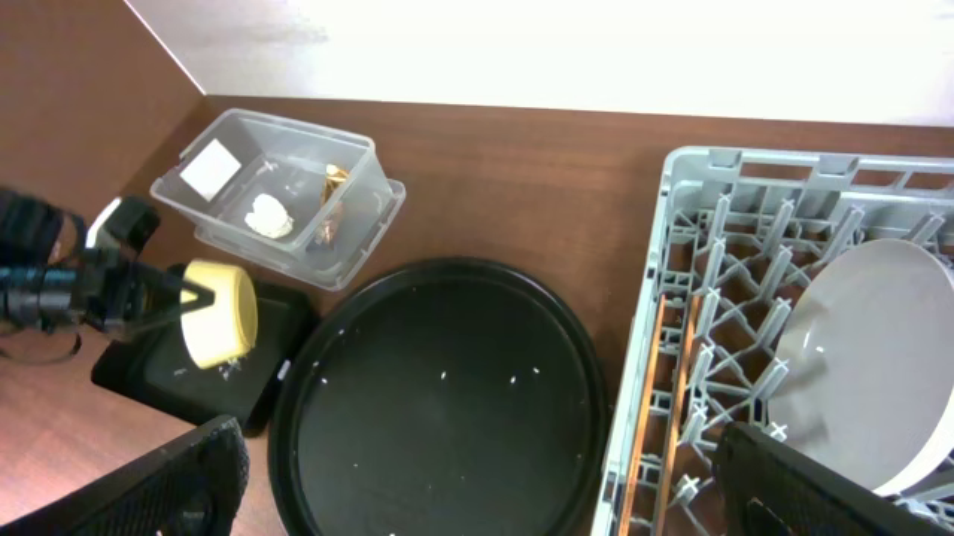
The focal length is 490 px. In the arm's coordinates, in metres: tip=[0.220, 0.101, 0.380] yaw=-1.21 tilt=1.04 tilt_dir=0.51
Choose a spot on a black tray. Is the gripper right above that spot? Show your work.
Black tray: at (438, 432)
Where the gripper would land: below the picture
Gap right in the picture ≈ -0.136 m
Gap up in the picture ≈ 0.113 m
Picture right, in the arm's axes = (cos(yaw), sin(yaw)) = (cos(-1.21), sin(-1.21)) = (0.353, -0.936)
Picture up, in the arm's axes = (-sin(yaw), cos(yaw)) = (0.936, 0.353)
Move = gap right × picture right + gap up × picture up = -0.136 × (0.353, -0.936) + 0.113 × (0.936, 0.353) = (0.058, 0.167) m
New position = tip + move = (0.220, 0.101) + (0.058, 0.167) = (0.278, 0.268) m
Length of the move = √(0.058² + 0.167²) = 0.177 m
Lined up (within 0.02 m)? 0.177 ≥ 0.02, so no
